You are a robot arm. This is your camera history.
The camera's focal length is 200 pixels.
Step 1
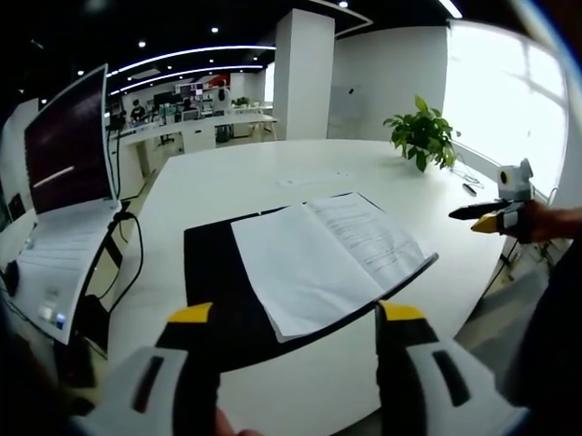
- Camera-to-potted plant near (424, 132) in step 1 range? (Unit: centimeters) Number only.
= 71.1
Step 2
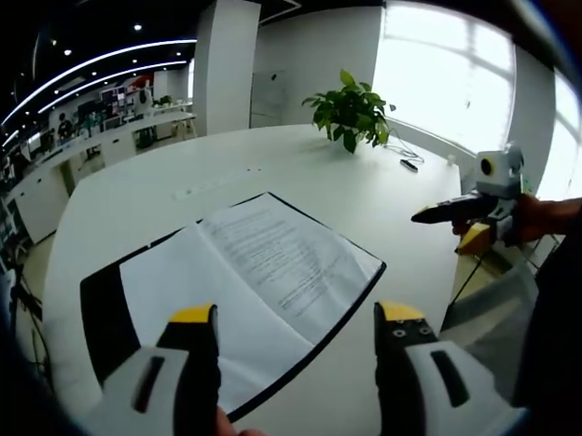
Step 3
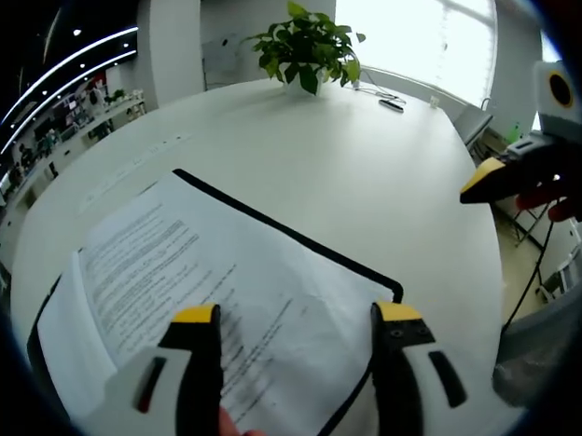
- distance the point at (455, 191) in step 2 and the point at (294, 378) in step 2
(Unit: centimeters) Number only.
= 98.8
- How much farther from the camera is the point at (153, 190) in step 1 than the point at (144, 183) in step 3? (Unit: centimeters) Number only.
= 34.2
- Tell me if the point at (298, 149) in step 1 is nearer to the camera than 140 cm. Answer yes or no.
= yes
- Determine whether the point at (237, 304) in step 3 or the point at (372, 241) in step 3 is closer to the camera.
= point at (237, 304) in step 3
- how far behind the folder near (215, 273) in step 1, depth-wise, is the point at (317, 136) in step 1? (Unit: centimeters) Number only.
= 269.6
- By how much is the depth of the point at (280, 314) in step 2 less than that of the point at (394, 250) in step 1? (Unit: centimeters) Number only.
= 13.0
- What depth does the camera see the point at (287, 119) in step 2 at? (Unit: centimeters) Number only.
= 291.2
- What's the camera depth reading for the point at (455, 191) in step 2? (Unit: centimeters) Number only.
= 68.8
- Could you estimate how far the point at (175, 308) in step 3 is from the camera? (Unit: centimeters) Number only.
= 11.5
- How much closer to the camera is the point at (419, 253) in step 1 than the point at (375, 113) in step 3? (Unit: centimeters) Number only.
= 16.5
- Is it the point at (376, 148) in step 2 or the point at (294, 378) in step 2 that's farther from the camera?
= point at (376, 148) in step 2
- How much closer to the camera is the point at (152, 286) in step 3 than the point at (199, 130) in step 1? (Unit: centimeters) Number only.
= 183.1
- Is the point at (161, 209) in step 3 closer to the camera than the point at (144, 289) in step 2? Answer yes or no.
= yes
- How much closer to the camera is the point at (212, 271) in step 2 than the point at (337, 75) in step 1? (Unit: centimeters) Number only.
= 264.9
